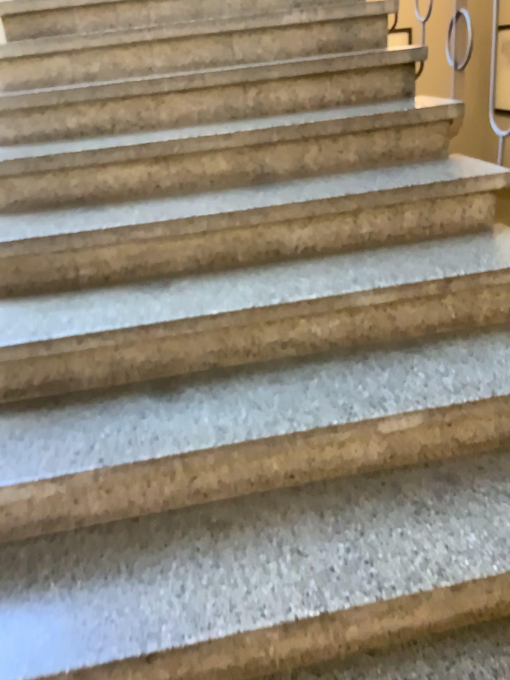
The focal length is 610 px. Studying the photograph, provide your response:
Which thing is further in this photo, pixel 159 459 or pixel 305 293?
pixel 305 293

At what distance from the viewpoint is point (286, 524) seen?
4.09 feet

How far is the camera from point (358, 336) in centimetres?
156

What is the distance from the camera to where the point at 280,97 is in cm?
215

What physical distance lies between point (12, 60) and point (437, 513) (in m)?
2.21

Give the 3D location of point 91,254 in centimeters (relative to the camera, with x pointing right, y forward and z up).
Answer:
(-45, 167, 24)

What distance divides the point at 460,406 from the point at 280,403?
15.2 inches

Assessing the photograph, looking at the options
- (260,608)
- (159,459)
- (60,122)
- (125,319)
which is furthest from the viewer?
(60,122)

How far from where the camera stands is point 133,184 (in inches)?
74.9

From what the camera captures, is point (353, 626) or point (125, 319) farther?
point (125, 319)

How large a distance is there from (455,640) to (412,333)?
0.72 metres

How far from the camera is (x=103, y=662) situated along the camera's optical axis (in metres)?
1.02

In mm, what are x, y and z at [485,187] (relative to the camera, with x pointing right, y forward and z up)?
(671, 1771, 445)

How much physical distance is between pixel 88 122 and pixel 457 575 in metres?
1.78

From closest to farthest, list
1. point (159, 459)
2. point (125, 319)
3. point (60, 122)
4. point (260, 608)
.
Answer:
point (260, 608), point (159, 459), point (125, 319), point (60, 122)

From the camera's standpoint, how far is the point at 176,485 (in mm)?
1301

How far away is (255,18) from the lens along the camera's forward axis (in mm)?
2302

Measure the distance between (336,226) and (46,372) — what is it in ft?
2.88

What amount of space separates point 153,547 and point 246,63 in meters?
1.80

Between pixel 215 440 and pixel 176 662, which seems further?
pixel 215 440

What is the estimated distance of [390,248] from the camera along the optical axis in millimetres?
1725

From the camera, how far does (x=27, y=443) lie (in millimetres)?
1315

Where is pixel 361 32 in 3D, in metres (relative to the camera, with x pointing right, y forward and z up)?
(0.40, 2.29, 1.16)
